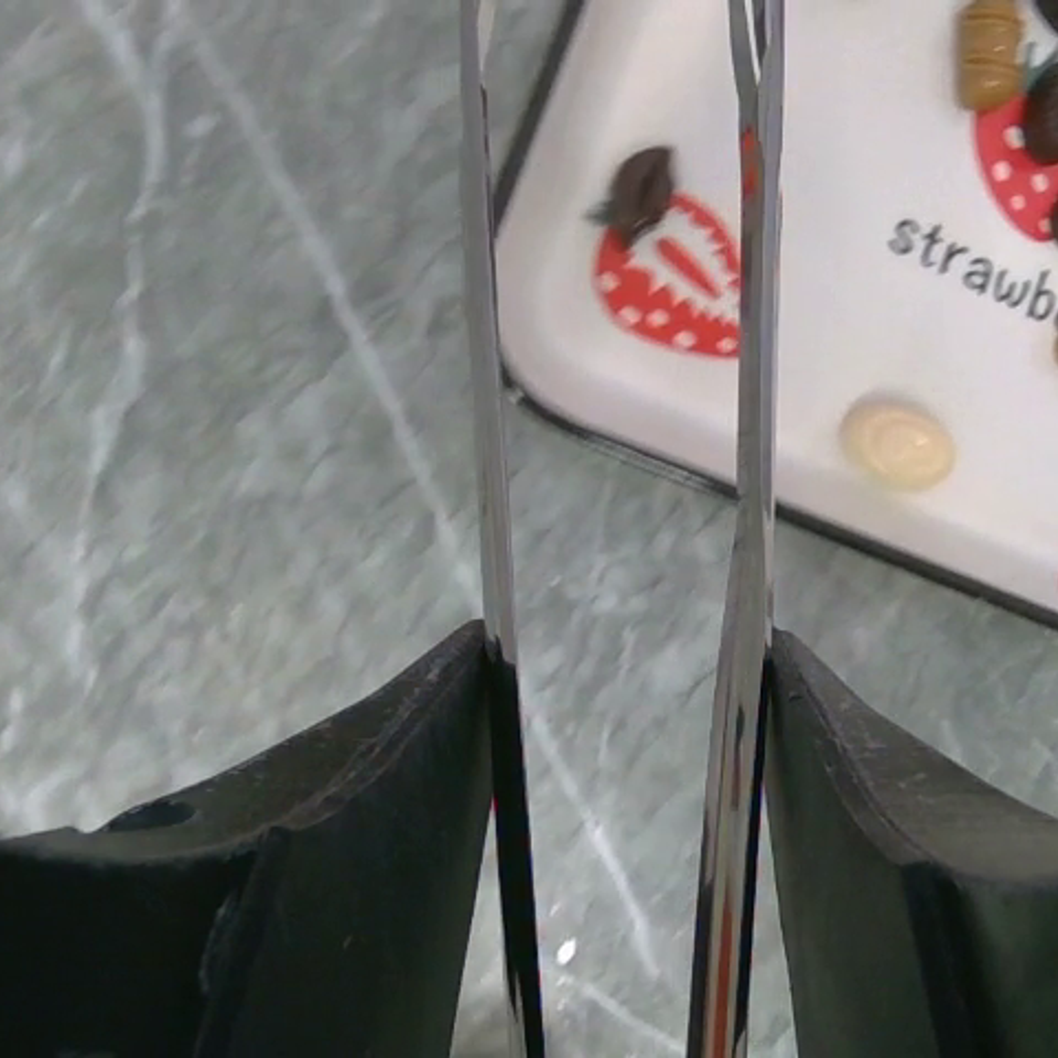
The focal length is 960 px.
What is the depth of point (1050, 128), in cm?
31.2
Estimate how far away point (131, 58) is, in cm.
26.3
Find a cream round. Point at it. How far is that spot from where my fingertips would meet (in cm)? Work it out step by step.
Where the fingertips would meet: at (632, 647), depth ≈ 14.9 cm
Cream round: at (898, 441), depth ≈ 30.7 cm
Forward = object depth - fingertip depth = 30.7 - 14.9 = 15.8 cm
Right of the fingertips ≈ 7.9 cm
Down from the fingertips ≈ -4.8 cm
Straight-line distance = √(forward² + right² + down²) = √(15.8² + 7.9² + (-4.8)²) = 18.3 cm
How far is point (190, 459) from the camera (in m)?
0.276
